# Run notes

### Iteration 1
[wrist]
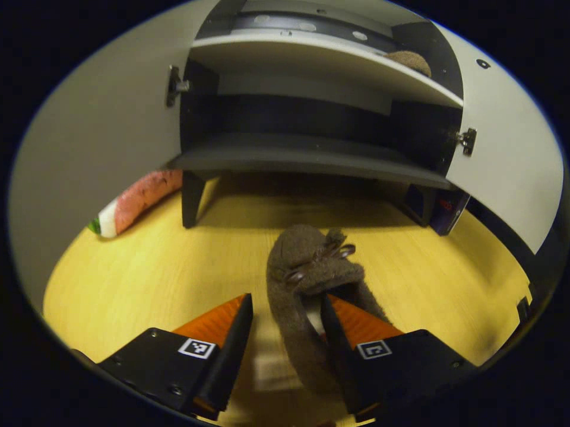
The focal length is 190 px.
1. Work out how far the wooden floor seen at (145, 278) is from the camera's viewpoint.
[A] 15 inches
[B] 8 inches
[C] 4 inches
B

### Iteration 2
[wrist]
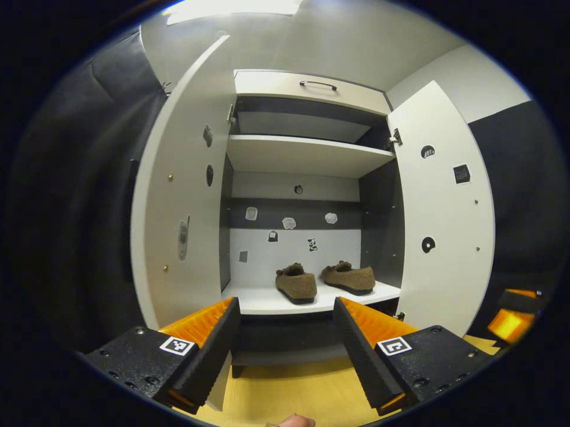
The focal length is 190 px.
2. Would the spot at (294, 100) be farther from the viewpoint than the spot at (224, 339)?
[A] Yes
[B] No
A

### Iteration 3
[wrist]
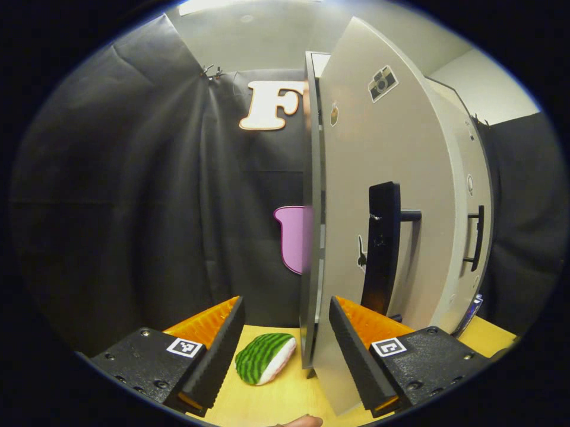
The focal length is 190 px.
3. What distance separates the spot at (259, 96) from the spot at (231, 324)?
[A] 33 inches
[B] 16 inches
A

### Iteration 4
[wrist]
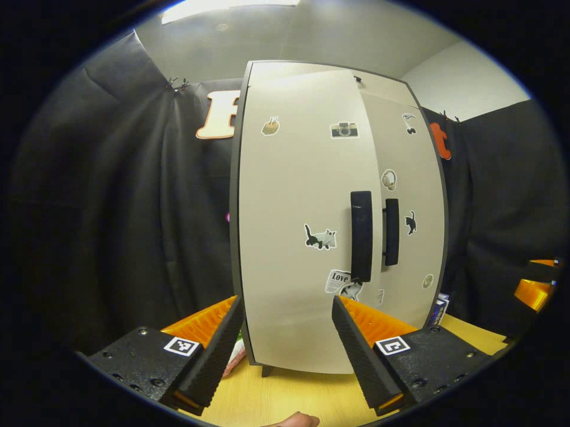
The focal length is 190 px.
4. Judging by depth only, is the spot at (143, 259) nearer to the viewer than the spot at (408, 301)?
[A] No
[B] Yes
A
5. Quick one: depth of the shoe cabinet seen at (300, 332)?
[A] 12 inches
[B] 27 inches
A
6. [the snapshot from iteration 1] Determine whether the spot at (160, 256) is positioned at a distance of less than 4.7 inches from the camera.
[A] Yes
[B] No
B
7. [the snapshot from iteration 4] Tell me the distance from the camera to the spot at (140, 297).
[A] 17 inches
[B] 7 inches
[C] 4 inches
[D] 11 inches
A
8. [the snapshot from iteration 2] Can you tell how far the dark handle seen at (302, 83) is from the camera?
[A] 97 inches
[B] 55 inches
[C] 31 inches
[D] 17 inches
D
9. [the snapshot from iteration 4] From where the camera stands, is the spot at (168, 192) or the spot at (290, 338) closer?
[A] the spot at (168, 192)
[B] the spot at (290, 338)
B
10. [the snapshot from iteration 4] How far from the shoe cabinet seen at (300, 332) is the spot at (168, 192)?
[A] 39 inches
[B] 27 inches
B
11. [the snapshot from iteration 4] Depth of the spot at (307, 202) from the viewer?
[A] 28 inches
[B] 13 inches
B
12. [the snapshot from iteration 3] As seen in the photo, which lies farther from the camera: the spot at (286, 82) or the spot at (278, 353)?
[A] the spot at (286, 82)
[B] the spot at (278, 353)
A
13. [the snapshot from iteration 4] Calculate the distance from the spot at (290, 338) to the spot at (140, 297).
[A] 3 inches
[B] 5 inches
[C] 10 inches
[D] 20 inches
D
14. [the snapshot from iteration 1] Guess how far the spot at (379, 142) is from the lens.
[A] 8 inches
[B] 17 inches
B
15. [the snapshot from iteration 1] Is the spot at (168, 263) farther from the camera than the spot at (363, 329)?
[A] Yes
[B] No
A
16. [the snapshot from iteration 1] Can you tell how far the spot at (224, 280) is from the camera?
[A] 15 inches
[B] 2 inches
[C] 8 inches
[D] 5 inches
C
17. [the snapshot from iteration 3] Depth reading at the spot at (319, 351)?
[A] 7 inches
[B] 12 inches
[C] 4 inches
B
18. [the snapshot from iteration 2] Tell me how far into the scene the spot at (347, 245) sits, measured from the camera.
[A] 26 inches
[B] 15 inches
A
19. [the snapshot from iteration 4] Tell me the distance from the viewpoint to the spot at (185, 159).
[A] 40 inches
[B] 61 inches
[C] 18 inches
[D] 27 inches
D
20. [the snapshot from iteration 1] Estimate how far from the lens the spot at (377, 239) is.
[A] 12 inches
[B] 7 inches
A
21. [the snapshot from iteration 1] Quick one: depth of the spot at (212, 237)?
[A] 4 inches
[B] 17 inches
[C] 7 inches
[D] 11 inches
D
